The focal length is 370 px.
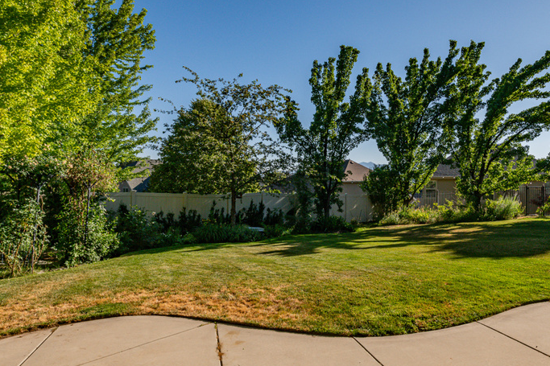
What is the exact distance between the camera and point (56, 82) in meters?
8.69

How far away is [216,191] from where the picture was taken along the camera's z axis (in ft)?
46.3

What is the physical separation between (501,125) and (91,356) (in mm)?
17267

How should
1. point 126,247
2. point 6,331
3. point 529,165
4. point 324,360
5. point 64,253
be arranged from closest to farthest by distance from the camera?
1. point 324,360
2. point 6,331
3. point 64,253
4. point 126,247
5. point 529,165

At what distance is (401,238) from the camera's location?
36.0ft

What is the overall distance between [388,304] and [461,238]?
677 cm

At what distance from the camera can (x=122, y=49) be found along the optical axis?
16609mm

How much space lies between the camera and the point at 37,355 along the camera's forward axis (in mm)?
3789

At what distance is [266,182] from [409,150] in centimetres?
697

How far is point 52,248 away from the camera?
8.99 metres

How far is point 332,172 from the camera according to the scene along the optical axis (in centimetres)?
1643

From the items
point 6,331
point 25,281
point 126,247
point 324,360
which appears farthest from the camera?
point 126,247

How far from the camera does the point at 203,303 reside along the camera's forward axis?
5075 millimetres

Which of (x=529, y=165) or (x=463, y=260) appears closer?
(x=463, y=260)

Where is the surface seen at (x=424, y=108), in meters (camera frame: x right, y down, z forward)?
(7.04, -3.47, 16.39)

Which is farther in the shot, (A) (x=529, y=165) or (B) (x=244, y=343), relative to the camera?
(A) (x=529, y=165)

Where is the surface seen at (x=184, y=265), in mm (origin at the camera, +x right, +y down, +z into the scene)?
(-1788, 1675, 7699)

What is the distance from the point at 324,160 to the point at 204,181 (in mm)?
5542

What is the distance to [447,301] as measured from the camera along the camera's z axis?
4.52 metres

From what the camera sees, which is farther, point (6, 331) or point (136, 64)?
point (136, 64)

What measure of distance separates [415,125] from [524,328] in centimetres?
1416

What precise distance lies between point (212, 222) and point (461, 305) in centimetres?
1150

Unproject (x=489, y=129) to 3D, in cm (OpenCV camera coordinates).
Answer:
(956, -237, 1529)
